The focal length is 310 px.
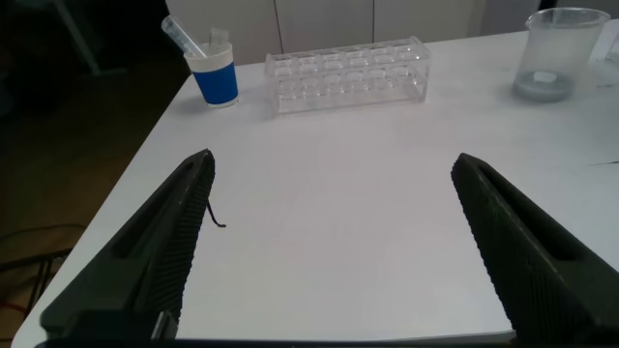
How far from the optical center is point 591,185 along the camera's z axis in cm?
31.4

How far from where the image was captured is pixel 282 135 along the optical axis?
1.469 ft

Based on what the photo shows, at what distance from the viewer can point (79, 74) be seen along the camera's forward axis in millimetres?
3013

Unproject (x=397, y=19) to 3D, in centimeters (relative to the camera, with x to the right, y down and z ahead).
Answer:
(37.4, -61.4, 124.7)

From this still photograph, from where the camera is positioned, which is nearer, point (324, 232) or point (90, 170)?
point (324, 232)

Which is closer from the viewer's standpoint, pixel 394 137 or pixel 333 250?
pixel 333 250

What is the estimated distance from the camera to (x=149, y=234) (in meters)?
0.078

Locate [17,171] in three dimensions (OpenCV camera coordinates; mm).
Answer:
(-1795, -8, 1942)

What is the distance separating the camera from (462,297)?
246 mm

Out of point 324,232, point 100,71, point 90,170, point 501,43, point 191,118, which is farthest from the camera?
point 100,71

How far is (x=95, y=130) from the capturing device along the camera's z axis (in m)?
2.234

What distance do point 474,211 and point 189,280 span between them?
10.25 inches

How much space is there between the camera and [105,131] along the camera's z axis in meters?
2.189

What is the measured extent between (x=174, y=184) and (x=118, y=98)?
2.988 m

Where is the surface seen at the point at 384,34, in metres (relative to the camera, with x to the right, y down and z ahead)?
(0.341, -0.586, 1.317)

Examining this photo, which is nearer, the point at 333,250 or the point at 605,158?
the point at 333,250

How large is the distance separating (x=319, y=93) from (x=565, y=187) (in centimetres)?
32.3

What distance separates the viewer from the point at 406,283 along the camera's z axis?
0.259 metres

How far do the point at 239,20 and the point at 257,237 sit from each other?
1.166m

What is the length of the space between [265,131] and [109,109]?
2.521 meters

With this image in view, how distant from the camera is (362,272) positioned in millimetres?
273

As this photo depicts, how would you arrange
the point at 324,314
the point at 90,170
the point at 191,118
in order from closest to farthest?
1. the point at 324,314
2. the point at 191,118
3. the point at 90,170

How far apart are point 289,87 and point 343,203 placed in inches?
8.84
